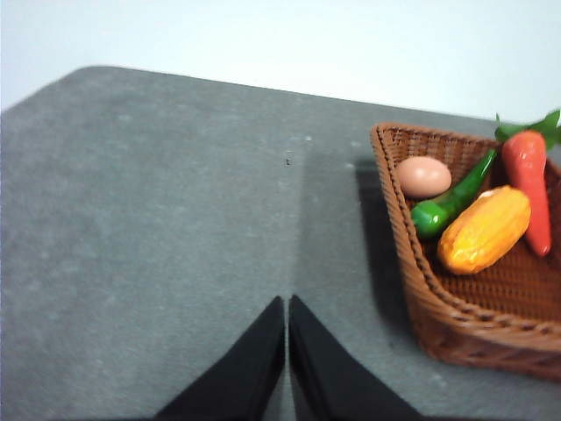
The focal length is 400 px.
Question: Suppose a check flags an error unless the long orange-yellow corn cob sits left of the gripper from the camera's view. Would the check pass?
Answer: No

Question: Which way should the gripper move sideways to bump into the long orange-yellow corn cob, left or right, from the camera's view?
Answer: Right

